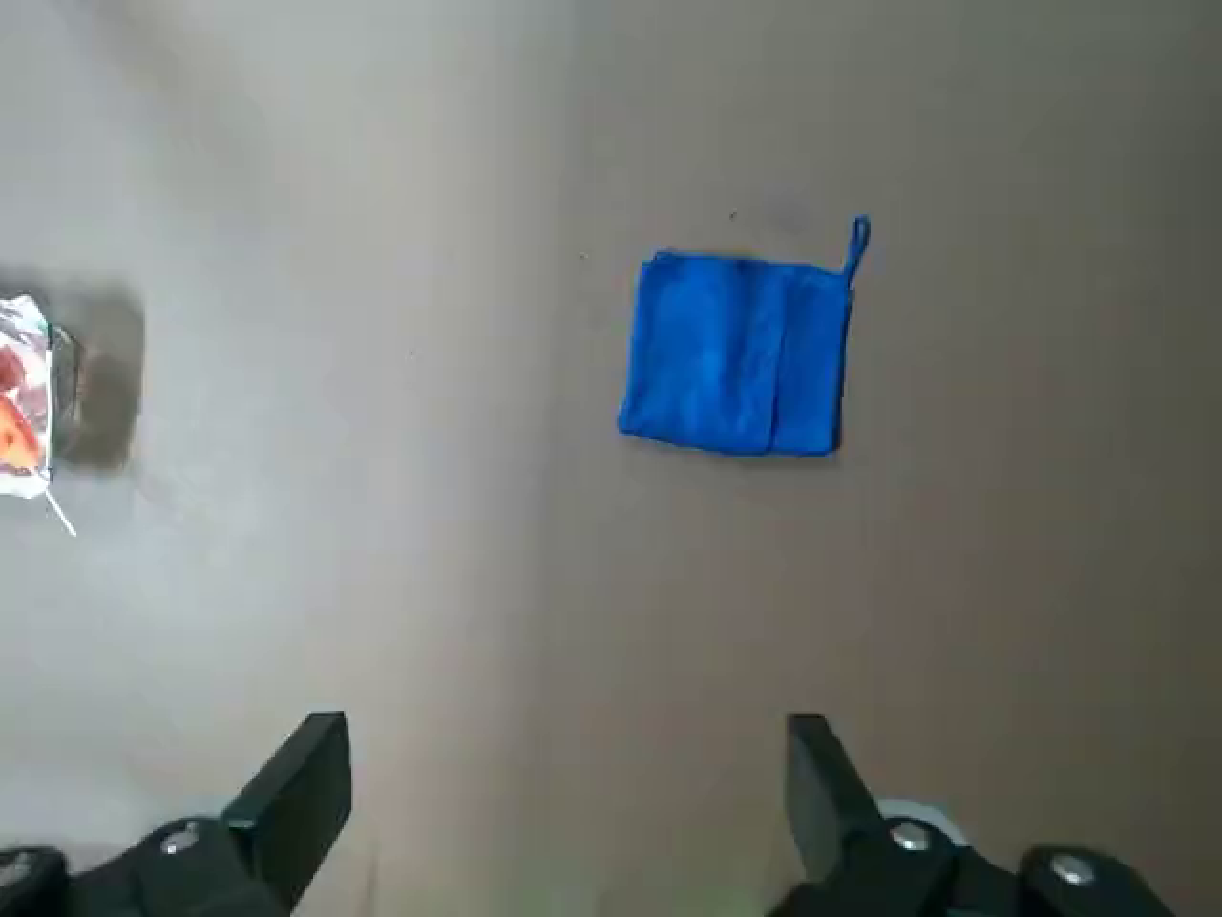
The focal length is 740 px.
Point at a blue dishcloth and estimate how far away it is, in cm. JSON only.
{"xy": [736, 358], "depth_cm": 58.5}
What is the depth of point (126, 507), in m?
0.620
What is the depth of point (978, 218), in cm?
57.1
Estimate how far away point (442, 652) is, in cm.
62.8
